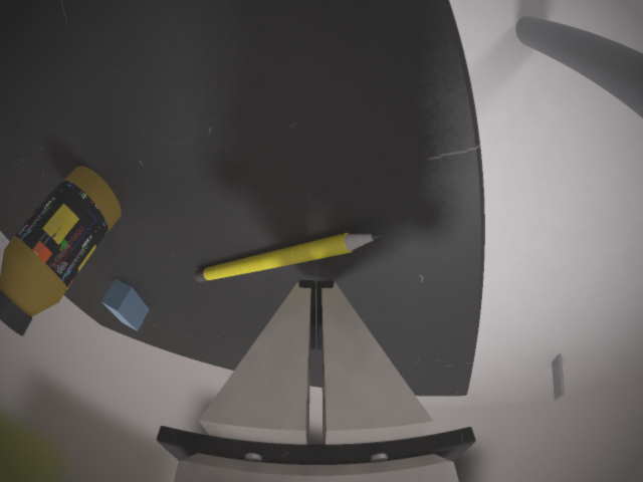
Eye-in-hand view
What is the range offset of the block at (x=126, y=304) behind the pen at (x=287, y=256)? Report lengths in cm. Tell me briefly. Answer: 13.0 cm farther.
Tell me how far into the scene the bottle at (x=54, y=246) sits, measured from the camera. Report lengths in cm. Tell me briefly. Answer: 10.5 cm from the camera.
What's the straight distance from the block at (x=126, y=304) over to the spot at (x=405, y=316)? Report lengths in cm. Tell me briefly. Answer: I'd say 29.1 cm.
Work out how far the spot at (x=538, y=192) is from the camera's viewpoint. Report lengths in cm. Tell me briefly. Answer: The camera is 79.5 cm from the spot at (x=538, y=192).
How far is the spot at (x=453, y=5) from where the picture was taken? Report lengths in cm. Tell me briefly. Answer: 48.0 cm or so.
